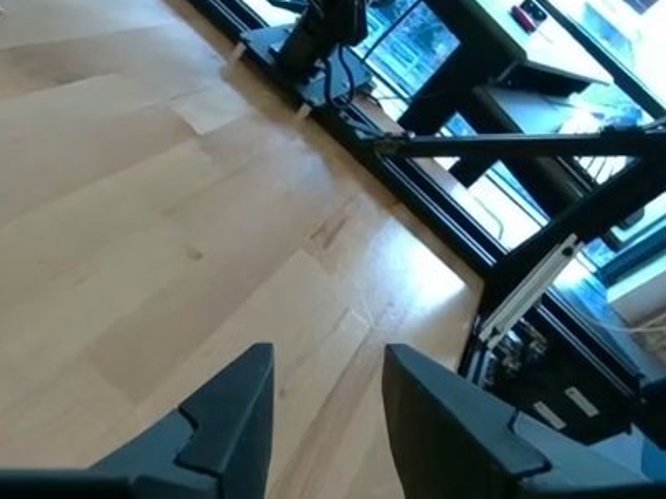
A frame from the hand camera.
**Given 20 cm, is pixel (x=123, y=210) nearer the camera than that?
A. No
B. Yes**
A. No

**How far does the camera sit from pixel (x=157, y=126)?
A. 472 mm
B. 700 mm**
A. 472 mm

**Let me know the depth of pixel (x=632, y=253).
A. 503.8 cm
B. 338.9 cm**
B. 338.9 cm

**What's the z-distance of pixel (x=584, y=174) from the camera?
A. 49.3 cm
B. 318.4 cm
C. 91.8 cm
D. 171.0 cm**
C. 91.8 cm

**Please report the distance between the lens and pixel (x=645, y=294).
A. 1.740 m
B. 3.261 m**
B. 3.261 m

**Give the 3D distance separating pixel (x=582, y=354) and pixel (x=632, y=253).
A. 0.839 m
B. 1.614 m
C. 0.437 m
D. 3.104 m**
D. 3.104 m

